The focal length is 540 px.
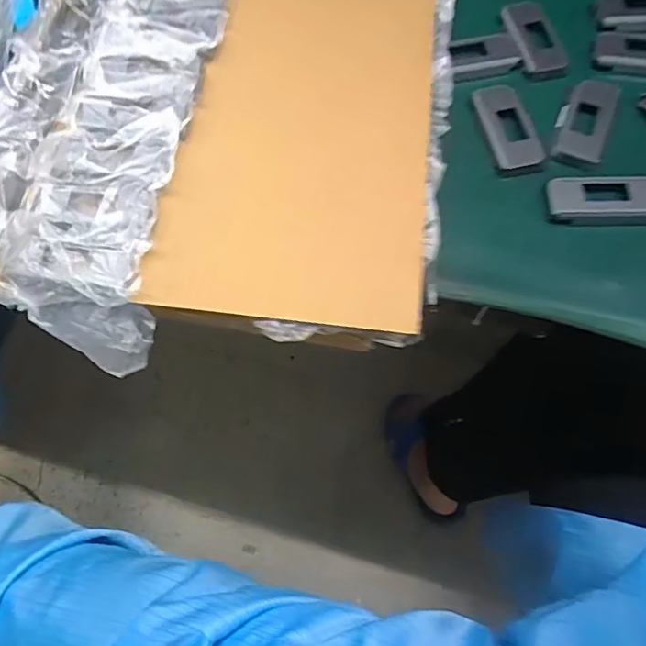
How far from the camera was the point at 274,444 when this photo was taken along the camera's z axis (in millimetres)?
1026

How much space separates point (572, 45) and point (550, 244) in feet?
0.574

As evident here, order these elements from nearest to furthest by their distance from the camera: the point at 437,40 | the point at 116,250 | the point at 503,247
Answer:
the point at 116,250 → the point at 503,247 → the point at 437,40

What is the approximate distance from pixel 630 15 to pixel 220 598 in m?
0.511

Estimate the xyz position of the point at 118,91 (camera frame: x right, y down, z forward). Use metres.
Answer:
(-0.141, -0.158, 0.368)

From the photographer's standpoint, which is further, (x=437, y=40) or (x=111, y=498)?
(x=111, y=498)

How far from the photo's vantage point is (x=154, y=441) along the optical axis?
0.979m

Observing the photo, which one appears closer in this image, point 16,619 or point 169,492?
point 16,619

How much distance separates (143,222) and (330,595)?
2.620ft

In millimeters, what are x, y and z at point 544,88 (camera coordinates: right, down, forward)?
(163, -173, 423)

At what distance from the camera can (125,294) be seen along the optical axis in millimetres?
299

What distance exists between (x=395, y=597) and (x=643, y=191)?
775 millimetres

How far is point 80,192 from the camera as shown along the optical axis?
1.092 feet

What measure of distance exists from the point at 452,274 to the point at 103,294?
0.714 feet

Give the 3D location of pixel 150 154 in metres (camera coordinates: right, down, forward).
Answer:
(-0.112, -0.107, 0.345)

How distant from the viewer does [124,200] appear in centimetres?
32.7

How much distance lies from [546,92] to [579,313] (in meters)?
0.179

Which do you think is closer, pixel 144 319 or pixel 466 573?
pixel 144 319

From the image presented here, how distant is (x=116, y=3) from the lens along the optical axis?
405 millimetres

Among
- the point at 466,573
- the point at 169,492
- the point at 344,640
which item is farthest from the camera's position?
the point at 169,492

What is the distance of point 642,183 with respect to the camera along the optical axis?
0.376 m

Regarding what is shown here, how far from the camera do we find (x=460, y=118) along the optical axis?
42.2 cm

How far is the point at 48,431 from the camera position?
98.7 cm
